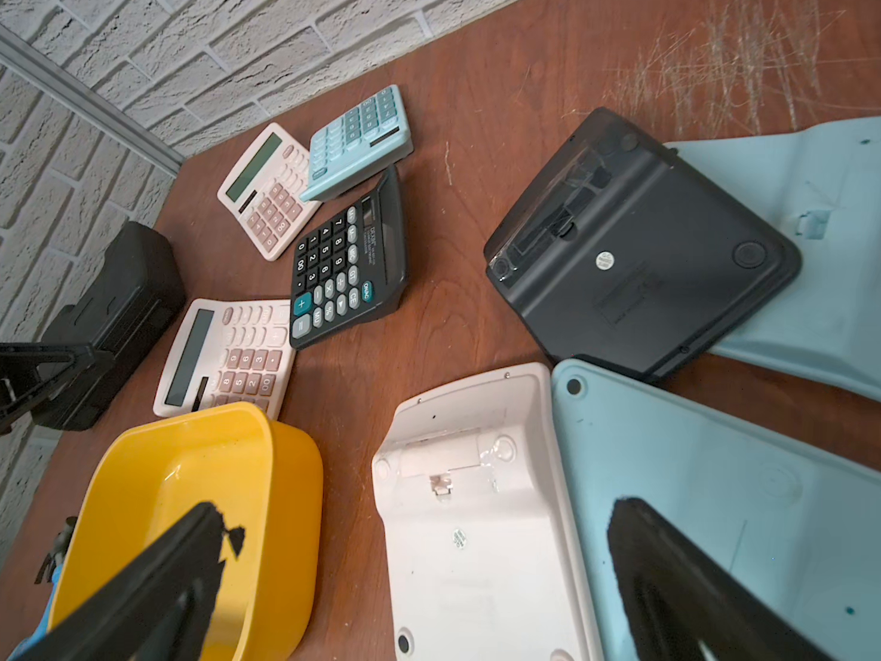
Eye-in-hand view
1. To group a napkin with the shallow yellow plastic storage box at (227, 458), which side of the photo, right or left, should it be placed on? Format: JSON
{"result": "left"}
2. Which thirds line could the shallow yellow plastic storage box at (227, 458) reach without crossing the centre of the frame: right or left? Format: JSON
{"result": "left"}
